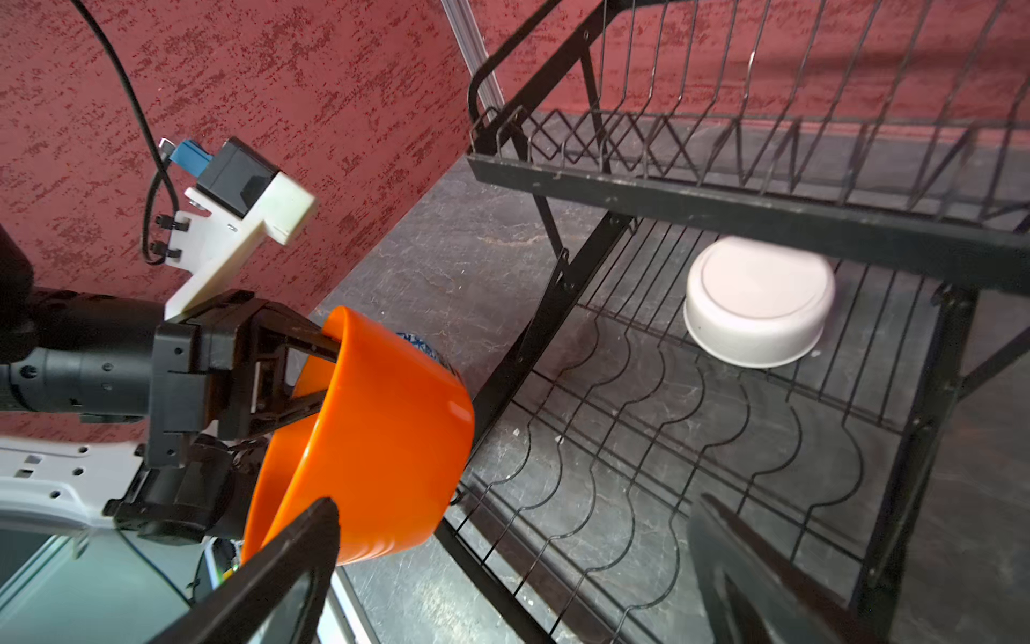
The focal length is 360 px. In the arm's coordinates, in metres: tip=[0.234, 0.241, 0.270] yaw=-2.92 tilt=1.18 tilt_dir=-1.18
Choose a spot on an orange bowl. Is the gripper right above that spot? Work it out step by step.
Orange bowl: pixel (367, 434)
Going straight down, the gripper lands at: (633, 594)
Error right in the image ≈ -0.062 m
Error up in the image ≈ 0.033 m
Image right, in the arm's axes = (cos(yaw), sin(yaw)) = (cos(-2.92), sin(-2.92)) = (-0.976, -0.220)
Image up, in the arm's axes = (-sin(yaw), cos(yaw)) = (0.220, -0.976)
Move = error right * image right + error up * image up = -0.062 * (-0.976, -0.220) + 0.033 * (0.220, -0.976) = (0.068, -0.019) m
Goal = tip + move = (0.234, 0.241) + (0.068, -0.019) = (0.302, 0.222) m
Distance to move = sqrt(0.068^2 + (-0.019)^2) = 0.071 m
Lined up (within 0.02 m)? 0.071 >= 0.02, so no
